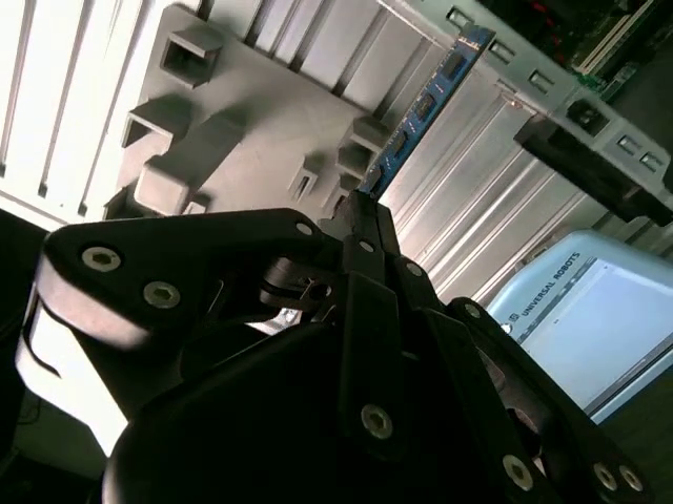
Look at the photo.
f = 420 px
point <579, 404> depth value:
50 cm
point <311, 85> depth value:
34 cm
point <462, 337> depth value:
10 cm
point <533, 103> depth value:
18 cm
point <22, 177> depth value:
40 cm
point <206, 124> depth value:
33 cm
